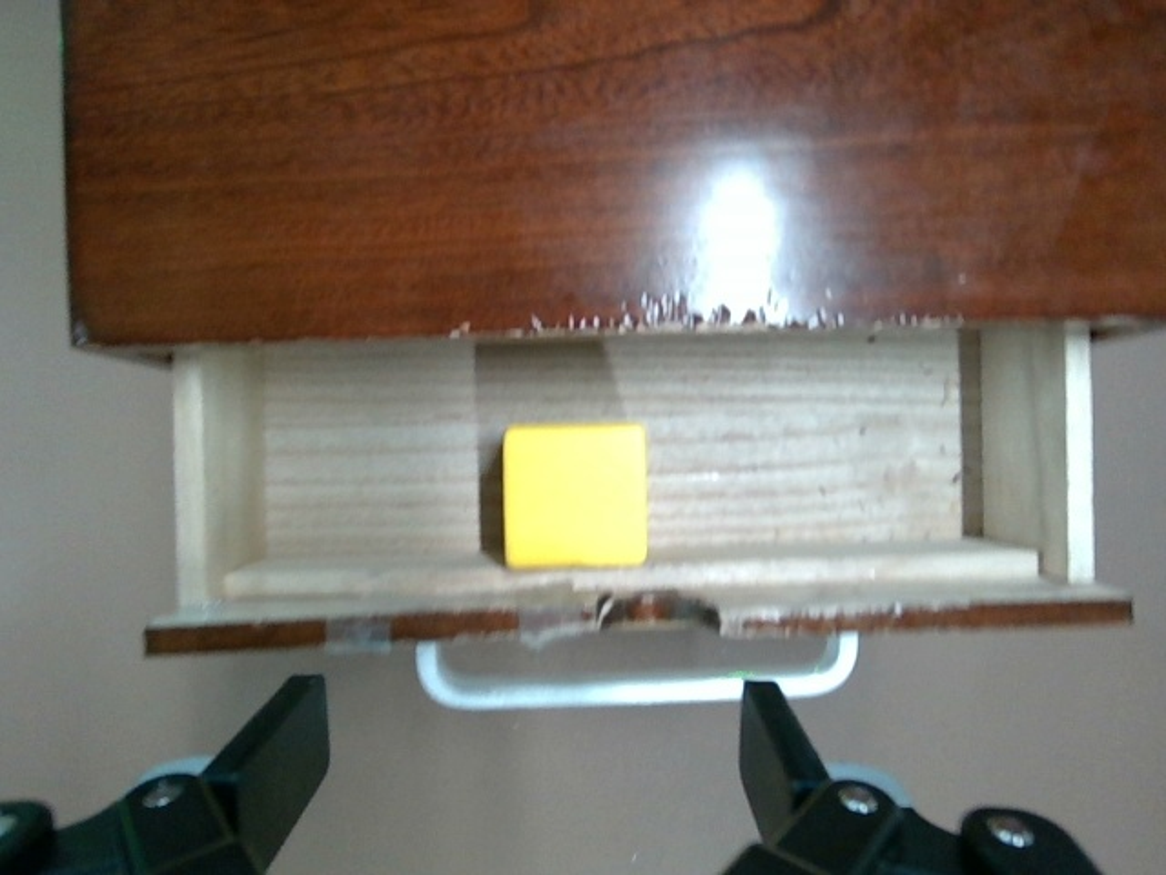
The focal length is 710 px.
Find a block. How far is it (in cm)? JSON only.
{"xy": [574, 494], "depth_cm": 24.6}
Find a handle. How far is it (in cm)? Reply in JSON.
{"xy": [638, 691], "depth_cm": 29.0}
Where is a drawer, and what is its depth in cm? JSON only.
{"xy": [365, 474], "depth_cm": 28.6}
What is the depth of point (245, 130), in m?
0.205
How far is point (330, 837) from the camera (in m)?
0.398
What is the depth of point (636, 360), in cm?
29.1
